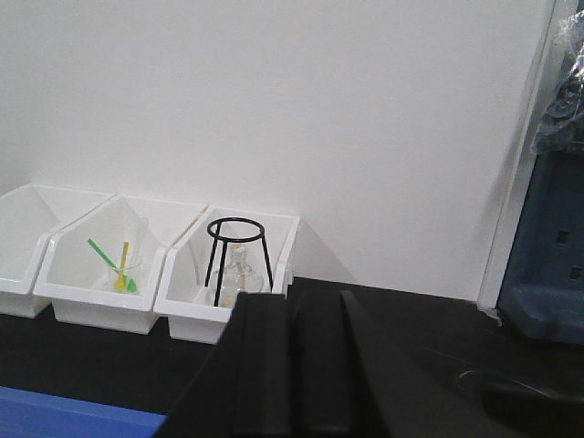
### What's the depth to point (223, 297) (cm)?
I'd say 62.7 cm.

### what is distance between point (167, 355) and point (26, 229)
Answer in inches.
About 14.9 in, straight-line.

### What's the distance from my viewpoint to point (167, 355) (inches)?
About 22.5 in.

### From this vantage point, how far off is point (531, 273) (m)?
Somewhere near 0.708 m.

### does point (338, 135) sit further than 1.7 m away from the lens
no

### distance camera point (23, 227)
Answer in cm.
About 75.7 cm from the camera.

